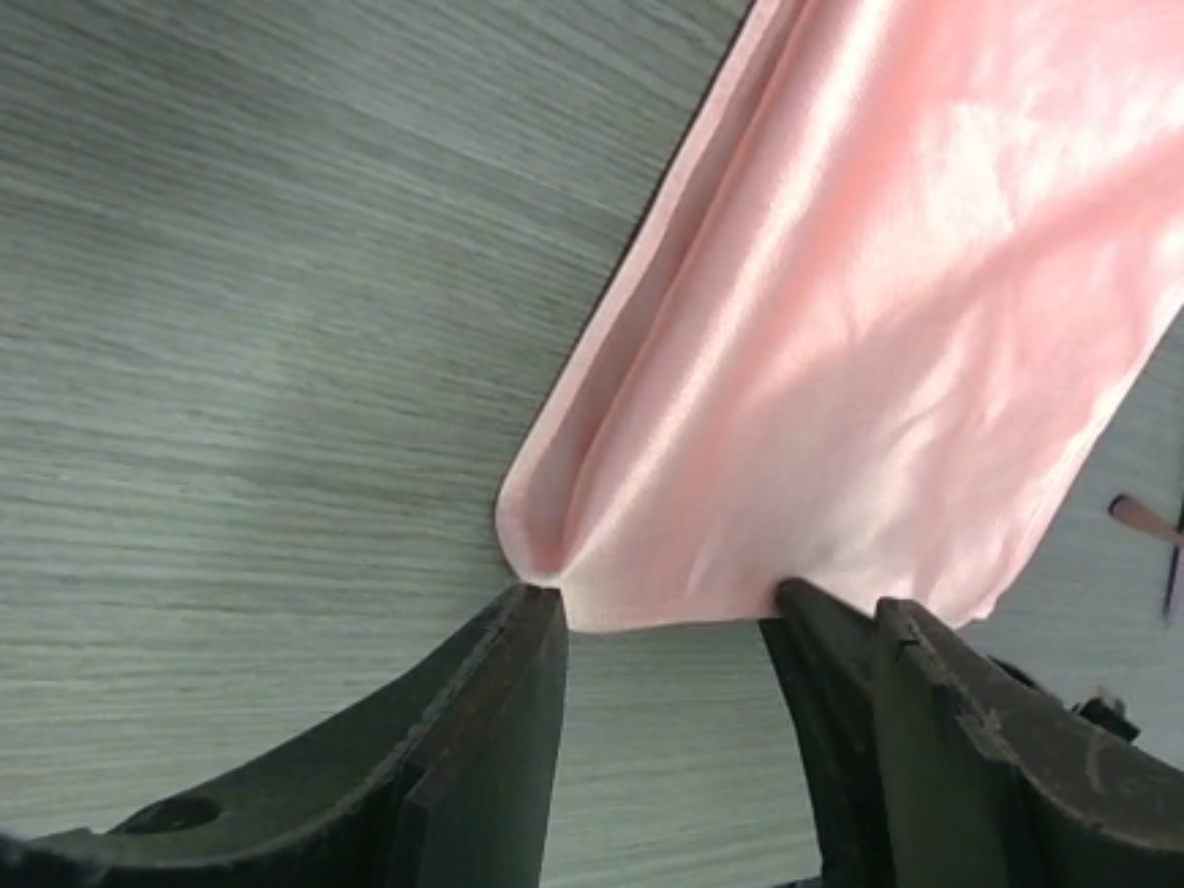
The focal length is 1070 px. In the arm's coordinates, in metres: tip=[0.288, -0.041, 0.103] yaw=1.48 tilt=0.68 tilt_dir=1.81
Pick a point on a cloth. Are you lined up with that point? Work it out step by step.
Cloth: pixel (1046, 42)
Going straight down, the gripper lands at: (427, 330)
Error right in the picture ≈ 0.171 m
Error up in the picture ≈ 0.025 m
Picture right, in the arm's axes = (cos(yaw), sin(yaw)) = (cos(1.48), sin(1.48)) = (0.091, 0.996)
Picture up, in the arm's axes = (-sin(yaw), cos(yaw)) = (-0.996, 0.091)
Move = error right × picture right + error up × picture up = 0.171 × (0.091, 0.996) + 0.025 × (-0.996, 0.091) = (-0.009, 0.173) m
New position = tip + move = (0.288, -0.041) + (-0.009, 0.173) = (0.279, 0.132) m
Distance to move = √((-0.009)² + 0.173²) = 0.173 m
Lined up (within 0.02 m)? 0.173 ≥ 0.02, so no
